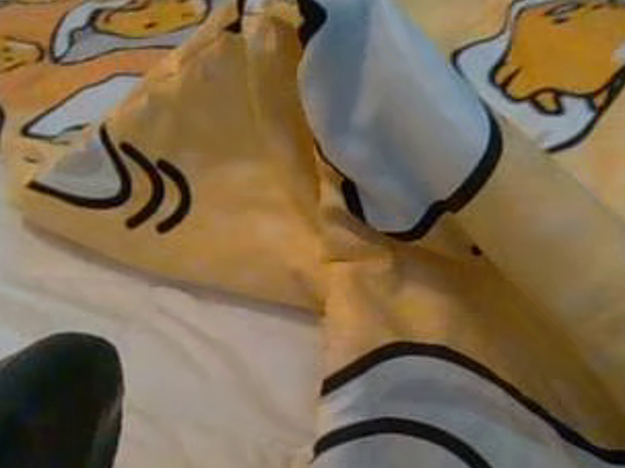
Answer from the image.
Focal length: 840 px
foreground pick, point (566, 93) vs the blanket at (376, 108) ... the blanket at (376, 108)
point (209, 244) depth (from camera) ... 0.394 m
point (531, 97) camera range ... 0.505 m
more remote of point (281, 234) and point (611, 285) ... point (281, 234)
depth to point (46, 277) ... 0.440 m
the blanket at (376, 108) / point (611, 285) distance ... 0.100 m
point (516, 194) depth estimate ... 0.281 m
Euclidean distance point (516, 194) to point (531, 97) ... 0.242 m
